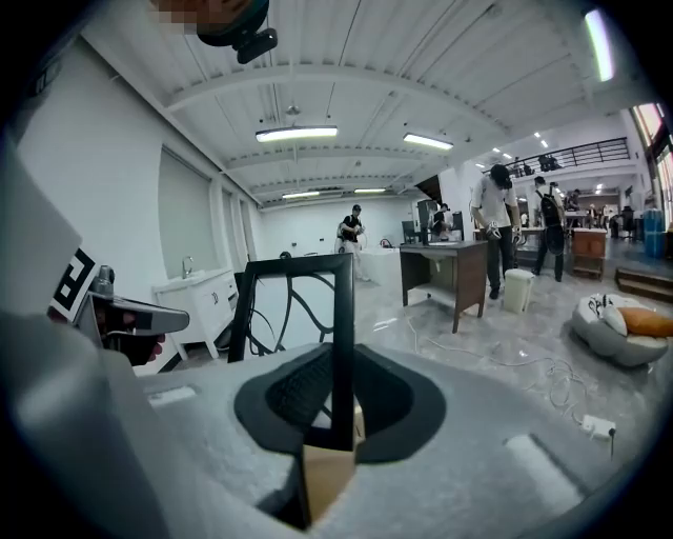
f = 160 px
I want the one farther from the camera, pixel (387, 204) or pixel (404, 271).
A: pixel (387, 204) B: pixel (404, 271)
A: pixel (387, 204)
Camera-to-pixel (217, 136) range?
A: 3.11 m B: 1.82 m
B: 1.82 m
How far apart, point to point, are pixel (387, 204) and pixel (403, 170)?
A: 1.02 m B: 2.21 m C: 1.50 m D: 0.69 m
C: 1.50 m
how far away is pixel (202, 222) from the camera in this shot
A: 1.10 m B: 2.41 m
B: 2.41 m
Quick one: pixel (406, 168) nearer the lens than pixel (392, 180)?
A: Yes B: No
A: Yes
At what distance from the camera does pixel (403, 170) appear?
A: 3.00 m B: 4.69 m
B: 4.69 m
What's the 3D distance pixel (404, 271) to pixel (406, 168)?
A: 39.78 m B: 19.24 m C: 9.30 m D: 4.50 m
D: 4.50 m
